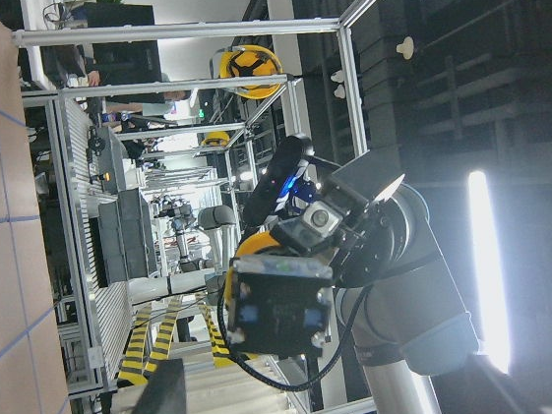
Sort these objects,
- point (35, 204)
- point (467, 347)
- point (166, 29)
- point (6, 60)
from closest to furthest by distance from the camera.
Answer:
point (467, 347) → point (6, 60) → point (35, 204) → point (166, 29)

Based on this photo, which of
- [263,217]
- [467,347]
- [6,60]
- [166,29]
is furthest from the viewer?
[166,29]

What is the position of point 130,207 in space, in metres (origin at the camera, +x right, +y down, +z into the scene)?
(-0.661, 0.004, 2.090)

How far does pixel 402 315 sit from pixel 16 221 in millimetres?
909

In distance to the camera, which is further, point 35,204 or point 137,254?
point 137,254

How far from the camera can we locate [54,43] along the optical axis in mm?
1241

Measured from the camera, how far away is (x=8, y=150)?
3.433ft

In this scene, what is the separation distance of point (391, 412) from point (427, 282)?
0.210 metres

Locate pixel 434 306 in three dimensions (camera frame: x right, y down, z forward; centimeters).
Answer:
(16.3, 10.2, 46.7)

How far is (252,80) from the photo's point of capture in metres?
1.958

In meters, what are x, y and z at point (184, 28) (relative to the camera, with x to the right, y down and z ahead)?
(-0.257, -0.504, 1.283)

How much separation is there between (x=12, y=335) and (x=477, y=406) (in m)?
0.990

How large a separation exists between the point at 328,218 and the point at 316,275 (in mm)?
87

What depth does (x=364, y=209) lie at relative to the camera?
392mm

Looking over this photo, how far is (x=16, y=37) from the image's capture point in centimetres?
119.7

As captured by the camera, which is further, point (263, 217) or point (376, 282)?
point (376, 282)

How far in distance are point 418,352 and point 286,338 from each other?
9.62 inches

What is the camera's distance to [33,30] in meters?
1.216

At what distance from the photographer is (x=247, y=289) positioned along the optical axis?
287mm

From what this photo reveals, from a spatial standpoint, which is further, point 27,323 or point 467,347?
point 27,323

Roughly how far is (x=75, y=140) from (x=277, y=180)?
1.825 metres

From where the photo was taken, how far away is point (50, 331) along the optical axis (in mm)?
1175

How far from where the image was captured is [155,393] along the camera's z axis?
12.3 cm
